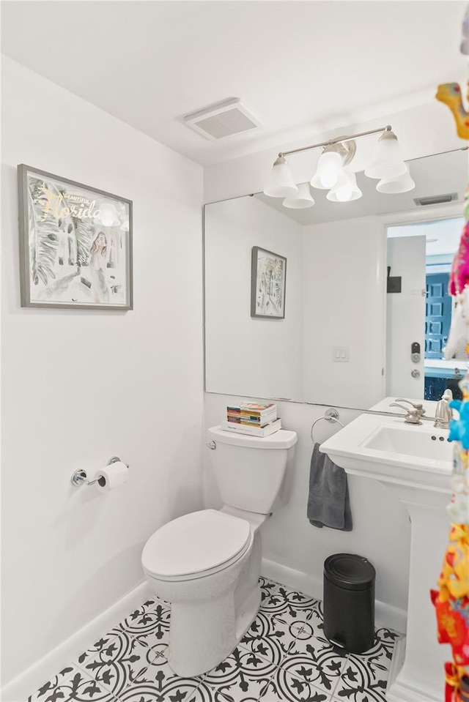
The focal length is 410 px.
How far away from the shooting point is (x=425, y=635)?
1.44 metres

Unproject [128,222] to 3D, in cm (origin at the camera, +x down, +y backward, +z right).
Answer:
(-58, -184, -48)

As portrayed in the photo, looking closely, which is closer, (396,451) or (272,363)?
(396,451)

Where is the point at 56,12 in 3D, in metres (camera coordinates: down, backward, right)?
(-0.98, -1.18, -0.52)

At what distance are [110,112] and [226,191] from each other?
71 cm

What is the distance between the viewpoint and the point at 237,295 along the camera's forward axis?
2275 millimetres

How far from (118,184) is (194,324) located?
0.84 meters

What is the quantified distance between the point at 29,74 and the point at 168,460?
1753mm

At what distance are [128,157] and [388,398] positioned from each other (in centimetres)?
161

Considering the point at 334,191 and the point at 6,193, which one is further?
the point at 334,191

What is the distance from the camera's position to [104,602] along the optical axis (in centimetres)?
180

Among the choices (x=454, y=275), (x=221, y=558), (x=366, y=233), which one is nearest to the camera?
(x=454, y=275)

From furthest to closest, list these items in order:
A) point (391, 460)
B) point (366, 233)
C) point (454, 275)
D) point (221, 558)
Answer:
1. point (366, 233)
2. point (221, 558)
3. point (391, 460)
4. point (454, 275)

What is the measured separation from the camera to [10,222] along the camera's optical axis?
141 cm

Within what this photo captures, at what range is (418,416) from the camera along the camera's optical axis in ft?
5.65

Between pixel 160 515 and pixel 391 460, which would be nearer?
pixel 391 460

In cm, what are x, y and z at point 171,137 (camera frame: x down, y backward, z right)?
(-103, -196, -30)

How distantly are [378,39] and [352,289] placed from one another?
3.06 feet

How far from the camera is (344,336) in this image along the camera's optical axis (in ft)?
6.35

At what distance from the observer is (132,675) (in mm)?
1576

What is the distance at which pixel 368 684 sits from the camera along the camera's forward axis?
153cm

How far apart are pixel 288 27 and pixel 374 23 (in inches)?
10.0

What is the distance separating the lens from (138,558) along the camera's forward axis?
6.49 feet
